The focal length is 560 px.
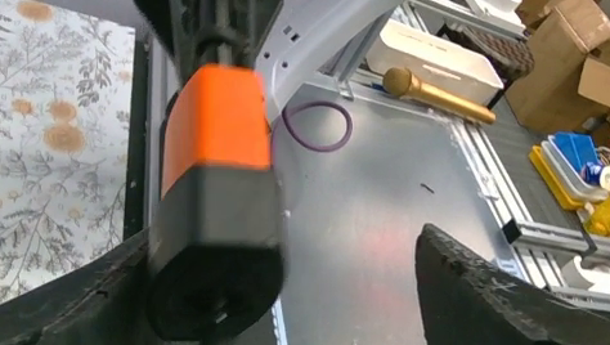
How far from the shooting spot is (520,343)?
0.254 feet

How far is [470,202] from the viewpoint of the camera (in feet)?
2.687

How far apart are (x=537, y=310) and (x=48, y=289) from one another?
83mm

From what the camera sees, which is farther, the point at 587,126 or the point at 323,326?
the point at 587,126

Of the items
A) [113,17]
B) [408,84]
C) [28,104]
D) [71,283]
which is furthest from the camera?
[408,84]

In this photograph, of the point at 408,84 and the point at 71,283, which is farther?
the point at 408,84

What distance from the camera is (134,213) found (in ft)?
1.781

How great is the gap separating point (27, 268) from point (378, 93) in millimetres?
617

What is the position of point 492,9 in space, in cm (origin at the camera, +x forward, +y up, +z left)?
(136.1, 40.2, -46.2)

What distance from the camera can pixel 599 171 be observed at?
2661mm

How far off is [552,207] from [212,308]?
2.860 metres

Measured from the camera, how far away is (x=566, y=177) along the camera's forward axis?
2700 millimetres

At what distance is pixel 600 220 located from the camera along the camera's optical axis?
8.682 ft

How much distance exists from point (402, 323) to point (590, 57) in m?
2.804

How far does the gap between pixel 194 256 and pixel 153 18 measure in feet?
0.393

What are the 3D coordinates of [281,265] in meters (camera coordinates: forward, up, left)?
(0.092, -0.015, 0.004)

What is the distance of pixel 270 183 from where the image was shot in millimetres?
96

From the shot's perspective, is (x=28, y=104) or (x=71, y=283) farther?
(x=28, y=104)

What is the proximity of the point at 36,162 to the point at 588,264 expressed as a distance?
77.4 cm

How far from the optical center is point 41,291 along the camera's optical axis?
0.312ft

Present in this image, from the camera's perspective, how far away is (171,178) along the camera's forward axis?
101 millimetres

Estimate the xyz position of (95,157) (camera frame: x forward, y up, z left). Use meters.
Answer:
(0.563, 0.015, 0.214)

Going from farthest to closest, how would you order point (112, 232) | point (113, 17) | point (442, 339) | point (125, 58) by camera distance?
1. point (113, 17)
2. point (125, 58)
3. point (112, 232)
4. point (442, 339)
